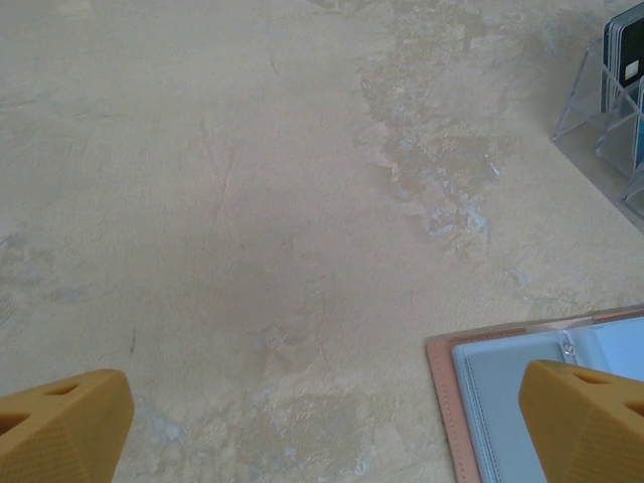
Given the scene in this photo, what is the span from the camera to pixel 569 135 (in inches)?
11.18

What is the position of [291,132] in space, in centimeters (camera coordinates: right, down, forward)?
(-1.9, -7.7, 28.3)

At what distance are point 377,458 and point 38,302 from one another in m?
0.217

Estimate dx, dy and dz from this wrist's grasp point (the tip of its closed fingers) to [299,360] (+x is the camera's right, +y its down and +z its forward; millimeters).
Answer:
(-11, 35, 130)

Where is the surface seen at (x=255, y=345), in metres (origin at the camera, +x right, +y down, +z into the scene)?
(-0.036, 0.062, 0.227)

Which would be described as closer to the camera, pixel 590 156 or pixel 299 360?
pixel 299 360

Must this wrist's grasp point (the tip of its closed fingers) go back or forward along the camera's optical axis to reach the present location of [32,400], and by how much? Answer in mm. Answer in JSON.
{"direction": "back", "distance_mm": 18}

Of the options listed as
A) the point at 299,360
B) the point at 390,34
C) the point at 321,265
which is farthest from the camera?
the point at 390,34

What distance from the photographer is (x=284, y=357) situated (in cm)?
22.5

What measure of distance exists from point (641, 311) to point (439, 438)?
5.71 inches

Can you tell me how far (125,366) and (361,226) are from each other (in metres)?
0.164

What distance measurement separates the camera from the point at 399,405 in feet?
0.708

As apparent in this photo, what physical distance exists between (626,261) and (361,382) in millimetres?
187

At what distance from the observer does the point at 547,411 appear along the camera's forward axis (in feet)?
0.275

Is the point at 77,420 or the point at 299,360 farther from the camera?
the point at 299,360

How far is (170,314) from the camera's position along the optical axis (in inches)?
9.18

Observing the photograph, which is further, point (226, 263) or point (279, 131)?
point (279, 131)

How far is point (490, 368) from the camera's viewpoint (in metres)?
0.220

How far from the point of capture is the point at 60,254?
0.247 metres

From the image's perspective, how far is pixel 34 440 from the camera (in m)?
0.066

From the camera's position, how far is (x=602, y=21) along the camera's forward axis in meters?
0.327

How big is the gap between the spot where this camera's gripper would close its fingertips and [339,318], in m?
0.141

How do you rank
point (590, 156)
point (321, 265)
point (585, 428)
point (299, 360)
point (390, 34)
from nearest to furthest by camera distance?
point (585, 428) → point (299, 360) → point (321, 265) → point (590, 156) → point (390, 34)

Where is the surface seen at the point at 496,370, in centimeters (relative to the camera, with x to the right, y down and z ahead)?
(10.0, 7.4, 21.9)

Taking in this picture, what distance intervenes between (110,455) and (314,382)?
144mm

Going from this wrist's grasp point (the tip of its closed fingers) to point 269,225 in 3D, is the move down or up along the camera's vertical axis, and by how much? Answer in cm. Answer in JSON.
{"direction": "up", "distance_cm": 4.3}

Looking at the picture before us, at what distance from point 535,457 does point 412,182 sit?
0.174m
